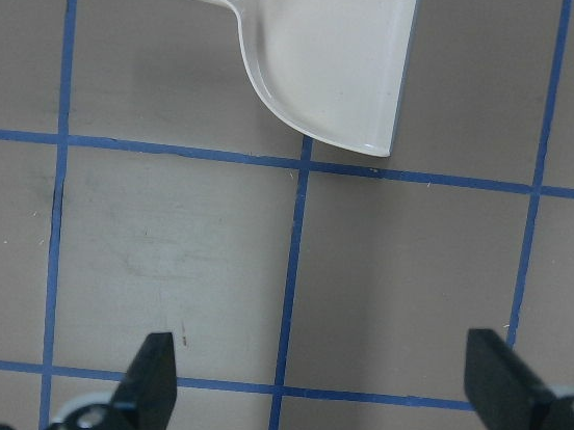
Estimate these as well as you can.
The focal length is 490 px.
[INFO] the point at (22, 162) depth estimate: 47.6 cm.
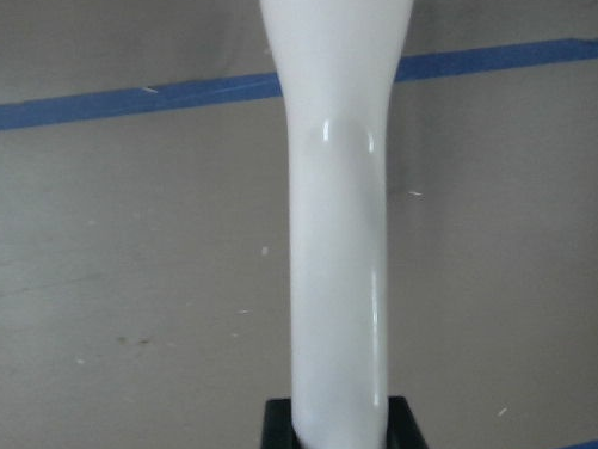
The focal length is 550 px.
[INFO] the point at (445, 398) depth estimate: 30.4 cm.
